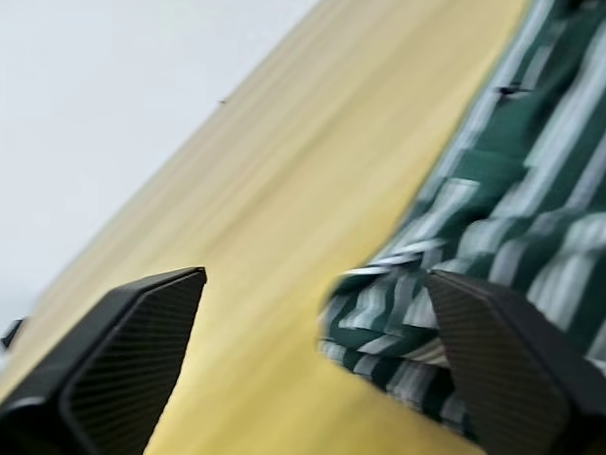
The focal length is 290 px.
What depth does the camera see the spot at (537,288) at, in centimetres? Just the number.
11.0
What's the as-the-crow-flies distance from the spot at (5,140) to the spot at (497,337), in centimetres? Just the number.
86.4
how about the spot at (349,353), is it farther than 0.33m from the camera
no
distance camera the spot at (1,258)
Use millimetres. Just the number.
680
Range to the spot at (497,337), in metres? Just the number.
0.060
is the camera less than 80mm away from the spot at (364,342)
no
